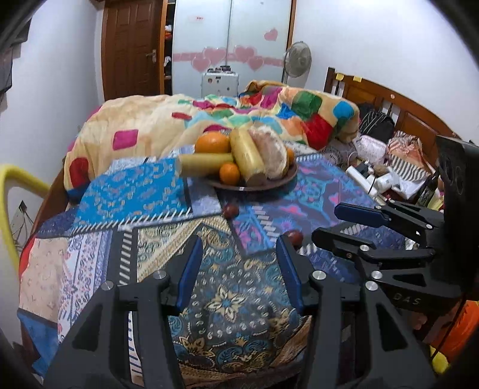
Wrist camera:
farther target (the wooden headboard, the orange at (230, 176)) - the wooden headboard
breadth of the orange at (230, 176) - 3 centimeters
measured distance the orange at (230, 176) to the wooden headboard at (380, 96) - 147 centimeters
